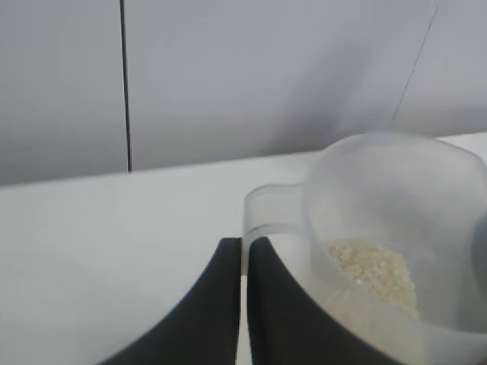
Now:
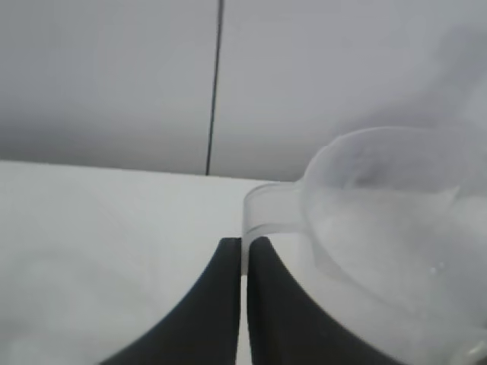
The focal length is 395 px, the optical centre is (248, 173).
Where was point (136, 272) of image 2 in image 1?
[86, 273]
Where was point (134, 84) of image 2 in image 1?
[31, 64]
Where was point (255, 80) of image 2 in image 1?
[175, 48]
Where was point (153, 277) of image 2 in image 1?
[109, 273]
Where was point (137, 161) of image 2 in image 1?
[47, 163]
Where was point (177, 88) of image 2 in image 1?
[87, 65]
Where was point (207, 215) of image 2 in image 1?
[152, 199]
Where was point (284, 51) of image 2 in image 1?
[204, 11]
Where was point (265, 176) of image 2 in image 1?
[198, 158]
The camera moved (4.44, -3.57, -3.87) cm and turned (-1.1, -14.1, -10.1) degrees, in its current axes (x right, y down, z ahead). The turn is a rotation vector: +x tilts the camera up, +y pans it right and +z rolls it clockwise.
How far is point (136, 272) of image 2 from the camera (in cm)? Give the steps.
Same point in image 1: (86, 273)
Lens distortion: small
Corrected for the turn = (86, 273) rotated by (1.1, 14.1, 10.1) degrees = (178, 239)
Disparity in x = 178 - 136 = 42 px
Pixels from centre = 178 - 248 = -70 px
Depth = (focal length · move right - pixels from centre · move ahead) / disparity = (395 · 4.44 - (-70) · (-3.87)) / 42 = (1753.8 - 270.9) / 42 = 1482.9 / 42 = 35.3 cm
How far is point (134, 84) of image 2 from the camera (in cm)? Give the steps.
Same point in image 1: (31, 64)
Lens distortion: small
Corrected for the turn = (31, 64) rotated by (1.1, 14.1, 10.1) degrees = (164, 41)
Disparity in y = 41 - 84 = -43 px
Pixels from centre = 41 - 173 = -132 px
Depth = (focal length · move down - pixels from centre · move ahead) / disparity = (395 · (-3.57) - (-132) · (-3.87)) / (-43) = (-1410.15 - 510.84) / (-43) = -1920.99 / (-43) = 44.7 cm
